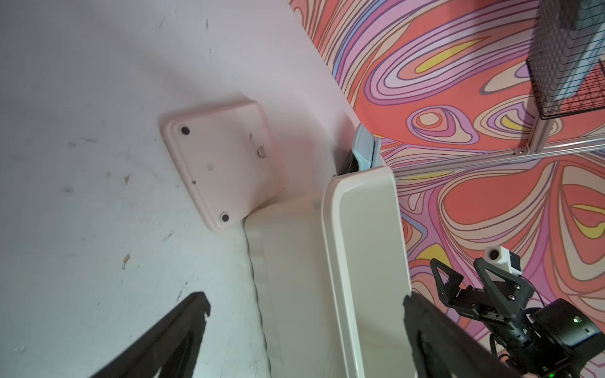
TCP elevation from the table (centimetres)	16.1
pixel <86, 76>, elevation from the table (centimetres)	0.0
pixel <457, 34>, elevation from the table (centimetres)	25.8
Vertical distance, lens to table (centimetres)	22.3
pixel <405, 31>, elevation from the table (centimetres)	16.6
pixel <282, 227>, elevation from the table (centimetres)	7.9
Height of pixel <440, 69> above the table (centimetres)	21.9
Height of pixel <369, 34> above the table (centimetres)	10.0
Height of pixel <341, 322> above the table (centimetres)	13.4
